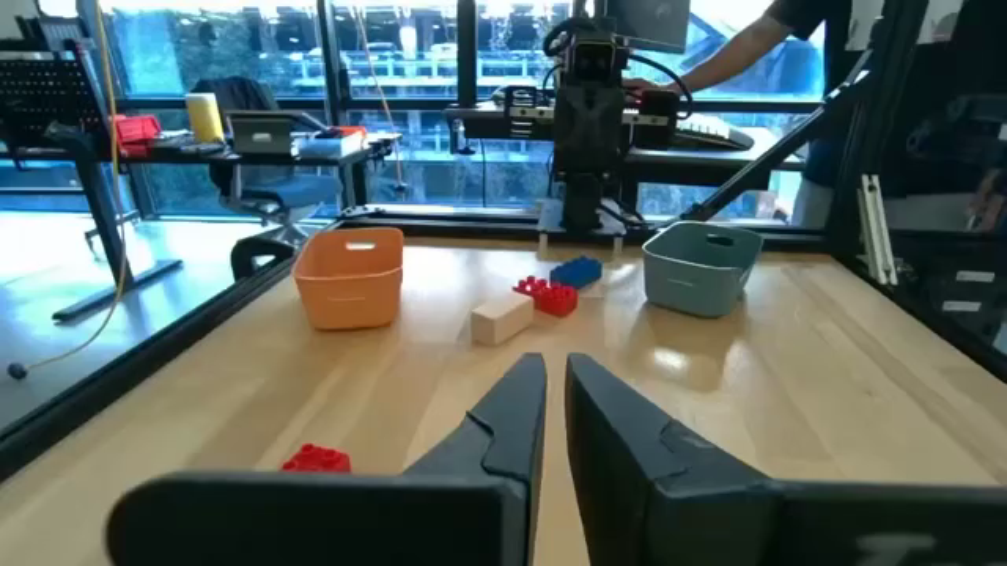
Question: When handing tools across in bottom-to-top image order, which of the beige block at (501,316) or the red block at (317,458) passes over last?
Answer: the beige block

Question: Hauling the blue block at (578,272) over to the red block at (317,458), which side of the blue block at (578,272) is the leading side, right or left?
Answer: left

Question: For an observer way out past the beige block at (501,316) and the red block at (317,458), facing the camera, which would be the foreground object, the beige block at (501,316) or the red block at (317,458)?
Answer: the beige block

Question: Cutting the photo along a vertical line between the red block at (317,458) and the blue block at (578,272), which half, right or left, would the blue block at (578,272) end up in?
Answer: right

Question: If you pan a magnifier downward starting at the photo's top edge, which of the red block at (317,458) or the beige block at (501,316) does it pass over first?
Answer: the beige block

